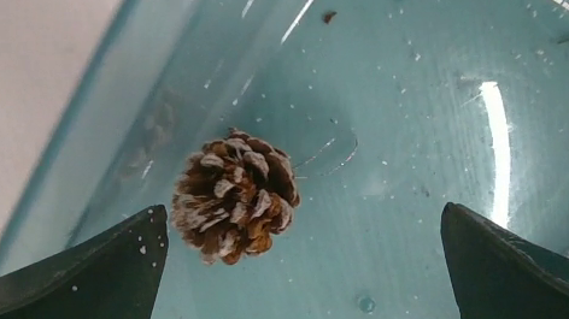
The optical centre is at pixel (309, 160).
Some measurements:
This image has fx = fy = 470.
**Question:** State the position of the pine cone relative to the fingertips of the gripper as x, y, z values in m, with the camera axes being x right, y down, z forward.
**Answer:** (-0.022, -0.005, 0.006)

